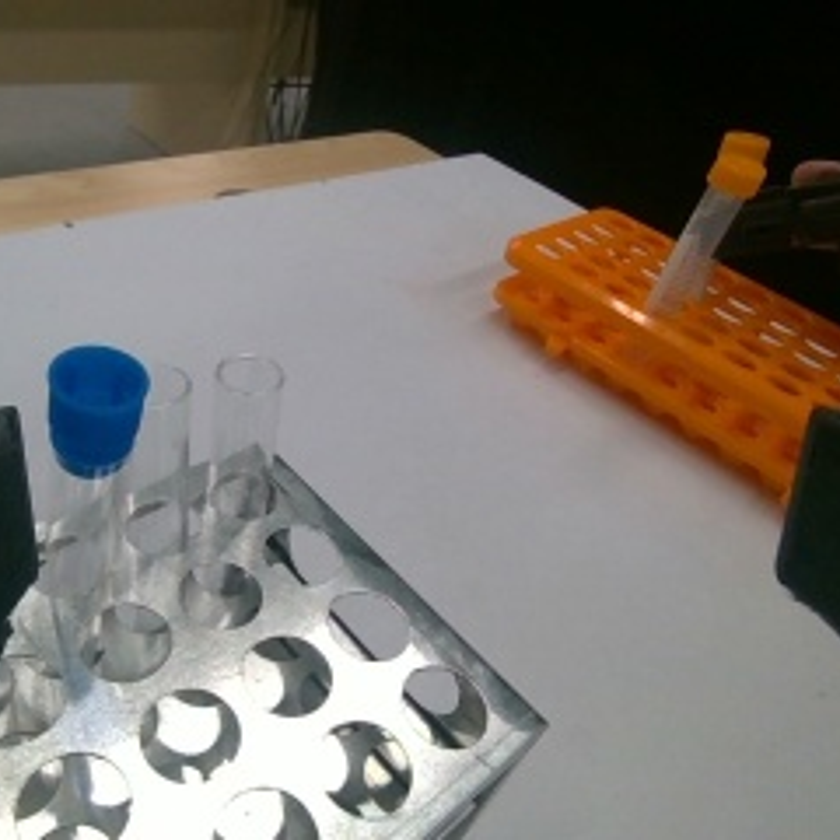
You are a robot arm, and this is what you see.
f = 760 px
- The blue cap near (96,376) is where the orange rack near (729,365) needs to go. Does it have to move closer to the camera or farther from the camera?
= closer
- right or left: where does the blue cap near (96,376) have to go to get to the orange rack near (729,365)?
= right
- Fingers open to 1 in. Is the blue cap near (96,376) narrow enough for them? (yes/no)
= yes
